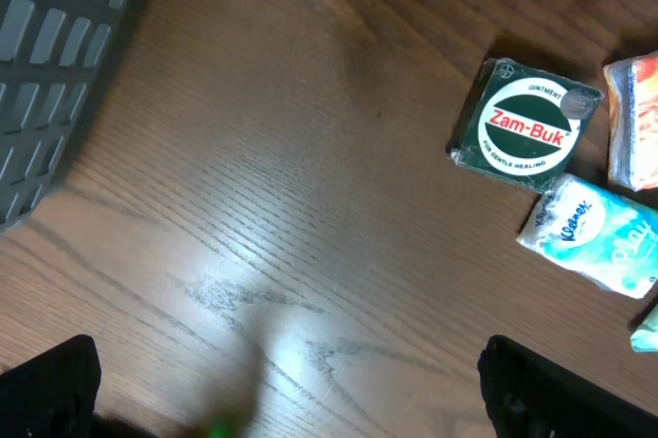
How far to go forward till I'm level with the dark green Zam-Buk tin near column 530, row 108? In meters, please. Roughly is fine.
0.16 meters
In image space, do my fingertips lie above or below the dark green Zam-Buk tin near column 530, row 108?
below
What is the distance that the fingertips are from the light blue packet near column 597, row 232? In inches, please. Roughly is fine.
9 inches
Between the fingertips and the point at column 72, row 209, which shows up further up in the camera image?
the point at column 72, row 209
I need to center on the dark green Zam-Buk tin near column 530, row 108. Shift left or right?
right
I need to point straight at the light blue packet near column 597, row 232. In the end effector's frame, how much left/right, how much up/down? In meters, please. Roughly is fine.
right 0.19 meters, down 0.04 meters
